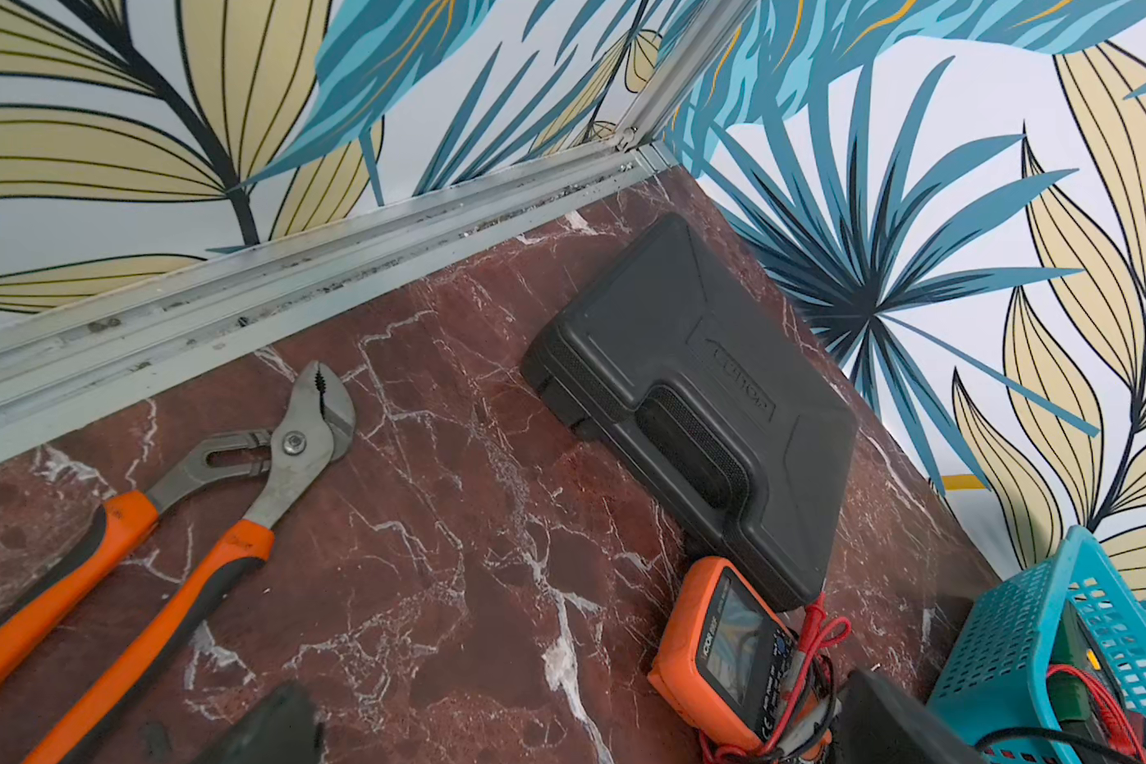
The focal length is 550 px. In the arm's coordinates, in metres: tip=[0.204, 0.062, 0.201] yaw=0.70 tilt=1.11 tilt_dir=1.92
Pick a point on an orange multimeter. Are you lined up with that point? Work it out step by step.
Orange multimeter: at (722, 662)
Spot straight below the gripper: (322, 724)
Offset right in the image ≈ 0.191 m
Offset up in the image ≈ 0.028 m
Image right, in the arm's axes = (cos(yaw), sin(yaw)) = (cos(0.70), sin(0.70)) = (0.765, 0.644)
Image up, in the arm's axes = (-sin(yaw), cos(yaw)) = (-0.644, 0.765)
Move = offset right * image right + offset up * image up = 0.191 * (0.765, 0.644) + 0.028 * (-0.644, 0.765) = (0.128, 0.144) m
Goal = tip + move = (0.204, 0.062) + (0.128, 0.144) = (0.332, 0.206) m
Length of the move = sqrt(0.128^2 + 0.144^2) = 0.193 m
Lined up (within 0.02 m)? 0.193 >= 0.02, so no
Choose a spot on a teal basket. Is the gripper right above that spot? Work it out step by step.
Teal basket: at (990, 693)
Spot straight below the gripper: (322, 724)
Offset right in the image ≈ 0.429 m
Offset up in the image ≈ 0.018 m
Image right, in the arm's axes = (cos(yaw), sin(yaw)) = (cos(0.70), sin(0.70)) = (0.765, 0.644)
Image up, in the arm's axes = (-sin(yaw), cos(yaw)) = (-0.644, 0.765)
Move = offset right * image right + offset up * image up = 0.429 * (0.765, 0.644) + 0.018 * (-0.644, 0.765) = (0.317, 0.290) m
Goal = tip + move = (0.204, 0.062) + (0.317, 0.290) = (0.521, 0.352) m
Length of the move = sqrt(0.317^2 + 0.290^2) = 0.430 m
Lined up (within 0.02 m)? 0.430 >= 0.02, so no
